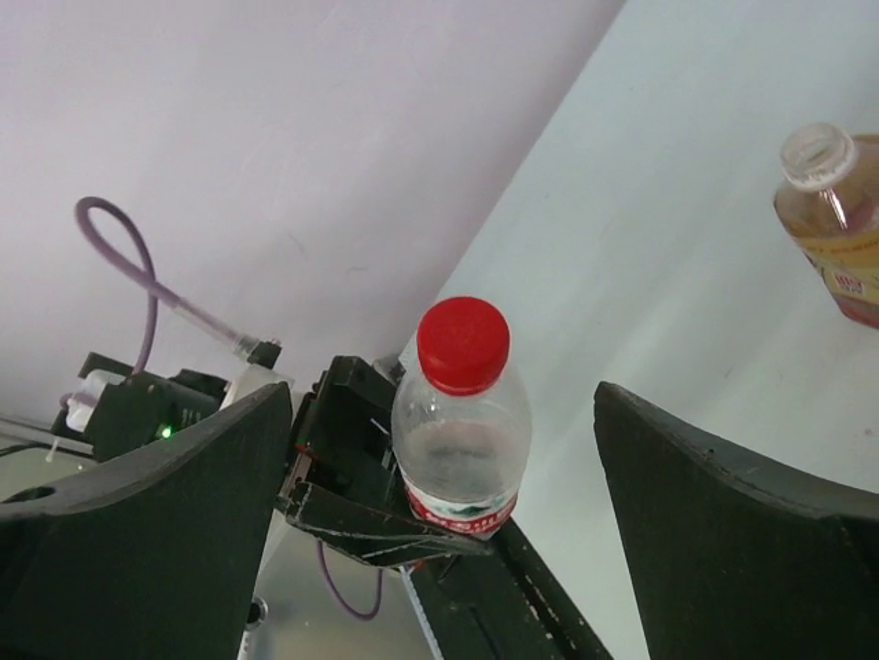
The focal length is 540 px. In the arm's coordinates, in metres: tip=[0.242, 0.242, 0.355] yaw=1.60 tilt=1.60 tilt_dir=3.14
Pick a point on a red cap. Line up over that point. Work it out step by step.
Red cap: at (462, 337)
Spot straight below the gripper: (860, 611)
Gap right in the picture ≈ -0.011 m
Gap up in the picture ≈ 0.038 m
Picture right, in the arm's axes = (cos(yaw), sin(yaw)) = (cos(1.60), sin(1.60)) = (-0.029, 1.000)
Picture up, in the arm's axes = (-sin(yaw), cos(yaw)) = (-1.000, -0.029)
Move = gap right * picture right + gap up * picture up = -0.011 * (-0.029, 1.000) + 0.038 * (-1.000, -0.029) = (-0.038, -0.012) m
Goal = tip + move = (0.242, 0.242) + (-0.038, -0.012) = (0.204, 0.230) m
Distance to move = sqrt((-0.038)^2 + (-0.012)^2) = 0.040 m
Lined up already (within 0.02 m)? 0.040 >= 0.02, so no
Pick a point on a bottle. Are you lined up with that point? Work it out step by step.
Bottle: at (462, 411)
Spot straight below the gripper: (860, 611)
Gap right in the picture ≈ -0.044 m
Gap up in the picture ≈ 0.037 m
Picture right, in the arm's axes = (cos(yaw), sin(yaw)) = (cos(1.60), sin(1.60)) = (-0.029, 1.000)
Picture up, in the arm's axes = (-sin(yaw), cos(yaw)) = (-1.000, -0.029)
Move = gap right * picture right + gap up * picture up = -0.044 * (-0.029, 1.000) + 0.037 * (-1.000, -0.029) = (-0.036, -0.045) m
Goal = tip + move = (0.242, 0.242) + (-0.036, -0.045) = (0.206, 0.197) m
Distance to move = sqrt((-0.036)^2 + (-0.045)^2) = 0.058 m
Lined up (within 0.02 m)? 0.058 >= 0.02, so no
